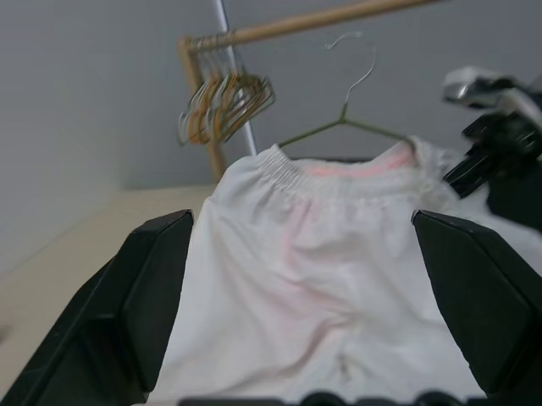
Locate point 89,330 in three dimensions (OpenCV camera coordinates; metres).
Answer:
(-0.032, 0.022, 0.059)

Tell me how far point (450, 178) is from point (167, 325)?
0.32m

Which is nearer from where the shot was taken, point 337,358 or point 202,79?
point 337,358

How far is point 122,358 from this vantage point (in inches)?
2.56

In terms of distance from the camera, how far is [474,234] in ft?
0.26

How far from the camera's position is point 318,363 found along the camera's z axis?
0.29 metres

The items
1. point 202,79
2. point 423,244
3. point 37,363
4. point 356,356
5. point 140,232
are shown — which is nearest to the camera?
point 37,363

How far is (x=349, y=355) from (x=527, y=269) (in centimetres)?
25.7

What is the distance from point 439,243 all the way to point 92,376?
0.292 feet

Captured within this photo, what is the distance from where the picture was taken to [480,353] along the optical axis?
0.246 feet

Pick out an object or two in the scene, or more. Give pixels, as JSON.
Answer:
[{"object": "wire hanger", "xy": [343, 118]}]

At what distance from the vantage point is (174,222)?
0.288 ft

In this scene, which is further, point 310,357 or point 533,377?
point 310,357

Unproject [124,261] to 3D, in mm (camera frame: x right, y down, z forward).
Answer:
(-30, 12, 69)

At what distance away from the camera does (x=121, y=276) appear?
6.5 cm

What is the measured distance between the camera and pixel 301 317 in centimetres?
31.3

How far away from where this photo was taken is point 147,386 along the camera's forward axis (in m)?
0.07

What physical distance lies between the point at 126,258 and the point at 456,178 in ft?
1.07
